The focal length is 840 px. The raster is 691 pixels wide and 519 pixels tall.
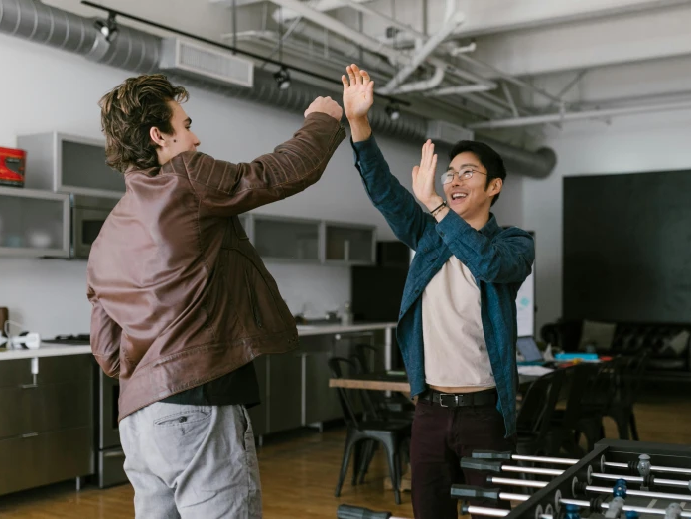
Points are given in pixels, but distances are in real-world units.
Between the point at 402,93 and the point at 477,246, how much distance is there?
7522 millimetres

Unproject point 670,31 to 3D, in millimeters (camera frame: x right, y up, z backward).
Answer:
(3224, 2259, -8346)

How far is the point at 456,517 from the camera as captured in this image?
100 inches

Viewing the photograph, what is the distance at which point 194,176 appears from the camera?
5.81 ft

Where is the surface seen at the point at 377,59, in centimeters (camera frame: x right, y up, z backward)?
(34, 213, -894)

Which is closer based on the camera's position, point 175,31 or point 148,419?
point 148,419

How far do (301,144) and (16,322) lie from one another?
14.6 ft

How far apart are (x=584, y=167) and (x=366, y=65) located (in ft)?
16.3

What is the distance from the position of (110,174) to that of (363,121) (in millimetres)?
3918

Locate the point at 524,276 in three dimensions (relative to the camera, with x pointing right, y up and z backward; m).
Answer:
(0.53, -0.05, -2.51)

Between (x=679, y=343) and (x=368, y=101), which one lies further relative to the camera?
(x=679, y=343)

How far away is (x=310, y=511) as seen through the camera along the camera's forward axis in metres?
4.80

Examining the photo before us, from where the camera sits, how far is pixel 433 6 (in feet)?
25.6

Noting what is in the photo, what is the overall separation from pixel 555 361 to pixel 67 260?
3592 mm

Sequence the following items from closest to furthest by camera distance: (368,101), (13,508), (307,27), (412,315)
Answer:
1. (368,101)
2. (412,315)
3. (13,508)
4. (307,27)

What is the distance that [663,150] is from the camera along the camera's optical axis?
11838mm

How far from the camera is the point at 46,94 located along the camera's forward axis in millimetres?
5915

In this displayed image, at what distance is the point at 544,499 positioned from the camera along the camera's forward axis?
144 centimetres

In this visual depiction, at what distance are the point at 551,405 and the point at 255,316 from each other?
3057mm

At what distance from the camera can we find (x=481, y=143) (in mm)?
2768

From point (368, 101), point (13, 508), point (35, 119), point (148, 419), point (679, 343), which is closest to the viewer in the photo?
point (148, 419)

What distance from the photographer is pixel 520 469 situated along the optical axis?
1.73m

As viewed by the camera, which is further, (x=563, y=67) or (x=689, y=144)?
(x=689, y=144)
